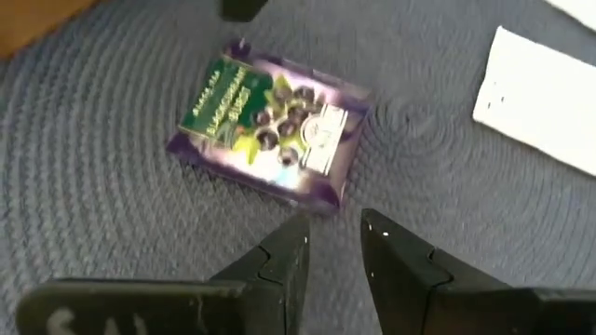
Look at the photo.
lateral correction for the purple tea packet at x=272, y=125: Left by 0.9 inches
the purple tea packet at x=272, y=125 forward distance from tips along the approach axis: 1.6 inches
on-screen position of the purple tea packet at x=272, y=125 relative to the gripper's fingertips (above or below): Above
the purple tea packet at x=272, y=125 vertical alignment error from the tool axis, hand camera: Up by 1.1 inches
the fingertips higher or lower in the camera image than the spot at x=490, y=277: Higher
